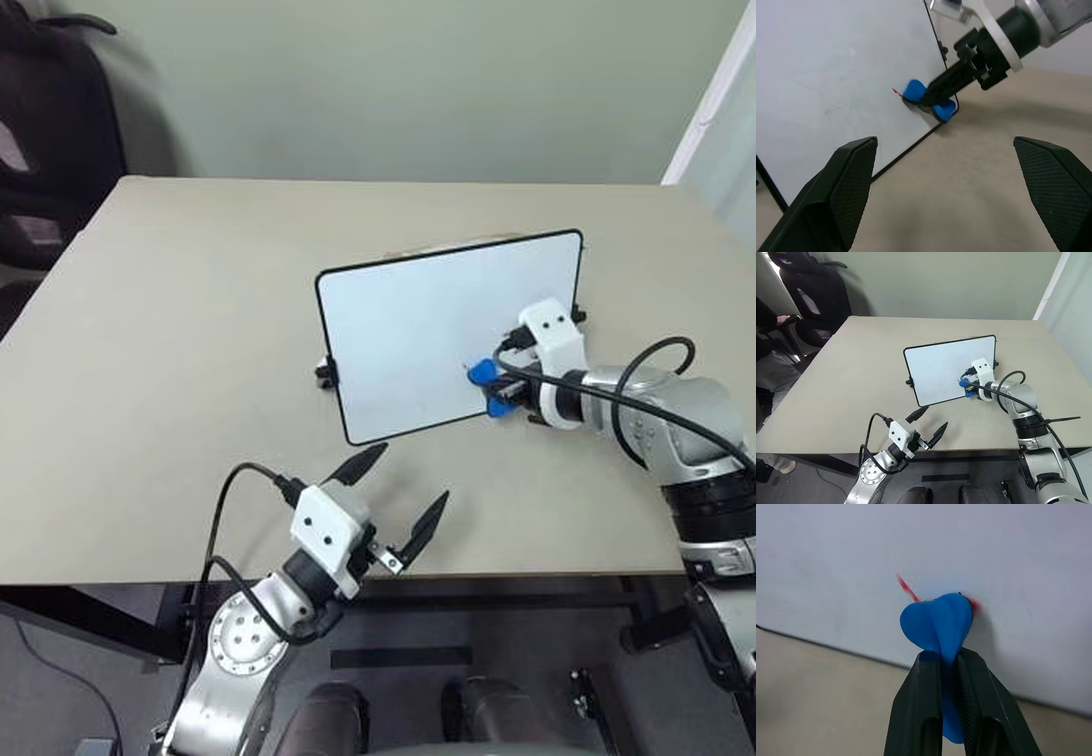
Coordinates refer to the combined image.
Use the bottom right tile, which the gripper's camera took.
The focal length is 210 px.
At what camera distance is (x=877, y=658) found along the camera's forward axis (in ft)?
0.534

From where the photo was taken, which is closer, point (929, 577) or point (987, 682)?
point (987, 682)

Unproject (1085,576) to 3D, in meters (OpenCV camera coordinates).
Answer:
(0.060, -0.019, 0.075)

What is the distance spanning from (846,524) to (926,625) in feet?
0.191

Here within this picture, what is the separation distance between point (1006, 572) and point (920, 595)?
0.041 metres

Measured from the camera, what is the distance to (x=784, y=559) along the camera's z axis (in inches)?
4.73

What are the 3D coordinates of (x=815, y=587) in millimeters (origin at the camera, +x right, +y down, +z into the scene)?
(-66, -27, 128)

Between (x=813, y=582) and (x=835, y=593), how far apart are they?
1.5cm

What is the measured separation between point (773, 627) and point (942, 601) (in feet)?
0.561

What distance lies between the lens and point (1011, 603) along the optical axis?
91 millimetres

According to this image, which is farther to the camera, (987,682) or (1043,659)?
(1043,659)

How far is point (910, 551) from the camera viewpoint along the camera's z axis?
0.092m

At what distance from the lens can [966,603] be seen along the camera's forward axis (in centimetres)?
9.2

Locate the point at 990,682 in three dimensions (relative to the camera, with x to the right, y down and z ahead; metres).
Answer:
(0.023, 0.017, 0.069)

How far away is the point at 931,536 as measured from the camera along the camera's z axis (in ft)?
0.276

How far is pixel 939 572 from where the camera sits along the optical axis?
9.3 centimetres

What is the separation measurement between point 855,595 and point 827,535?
0.034m

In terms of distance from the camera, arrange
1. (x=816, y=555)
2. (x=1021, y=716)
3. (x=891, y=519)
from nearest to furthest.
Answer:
(x=1021, y=716), (x=891, y=519), (x=816, y=555)

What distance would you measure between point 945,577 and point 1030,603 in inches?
1.50

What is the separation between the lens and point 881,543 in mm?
94

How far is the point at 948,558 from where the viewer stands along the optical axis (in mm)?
88

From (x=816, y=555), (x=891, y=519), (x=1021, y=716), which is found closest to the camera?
(x=1021, y=716)

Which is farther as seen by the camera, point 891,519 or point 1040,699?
point 1040,699
